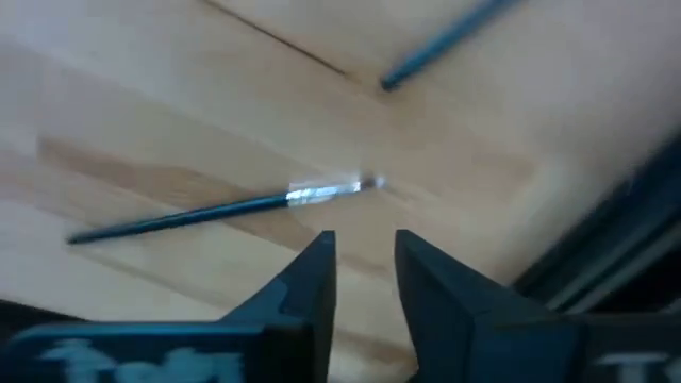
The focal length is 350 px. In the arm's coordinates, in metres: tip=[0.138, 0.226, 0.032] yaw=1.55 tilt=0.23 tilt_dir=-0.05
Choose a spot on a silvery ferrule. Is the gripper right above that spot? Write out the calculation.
Silvery ferrule: pixel (324, 192)
Going straight down, the gripper lands at: (364, 170)
Gap right in the picture ≈ -0.018 m
Gap up in the picture ≈ -0.011 m
Picture right, in the arm's axes = (cos(yaw), sin(yaw)) = (cos(1.55), sin(1.55)) = (0.021, 1.000)
Picture up, in the arm's axes = (-sin(yaw), cos(yaw)) = (-1.000, 0.021)
Move = gap right · picture right + gap up · picture up = -0.018 · (0.021, 1.000) + (-0.011) · (-1.000, 0.021) = (0.011, -0.018) m
Goal = tip + move = (0.138, 0.226) + (0.011, -0.018) = (0.149, 0.208) m
Length of the move = √(0.011² + (-0.018)²) = 0.021 m
Lined up (within 0.02 m)? 0.021 ≥ 0.02, so no
